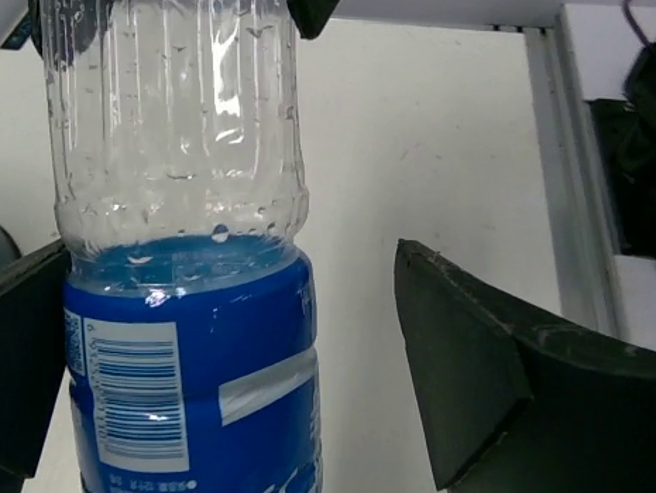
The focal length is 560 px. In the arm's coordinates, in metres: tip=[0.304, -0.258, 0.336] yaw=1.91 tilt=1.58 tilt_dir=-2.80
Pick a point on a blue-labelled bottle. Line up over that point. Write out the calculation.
Blue-labelled bottle: pixel (181, 208)
Going straight down, the gripper lands at: (237, 251)
Error right in the image ≈ -0.007 m
Error up in the image ≈ -0.014 m (measured parallel to the ground, though from here the point appears above the landing spot)
Image right, in the arm's axes = (cos(yaw), sin(yaw)) = (cos(1.91), sin(1.91)) = (-0.333, 0.943)
Image up, in the arm's axes = (-sin(yaw), cos(yaw)) = (-0.943, -0.333)
Move = error right · image right + error up · image up = -0.007 · (-0.333, 0.943) + (-0.014) · (-0.943, -0.333) = (0.016, -0.002) m
Goal = tip + move = (0.304, -0.258) + (0.016, -0.002) = (0.320, -0.260) m
Distance to move = √(0.016² + (-0.002)²) = 0.016 m
Lined up to begin with (within 0.02 m)? 0.016 < 0.02, so yes
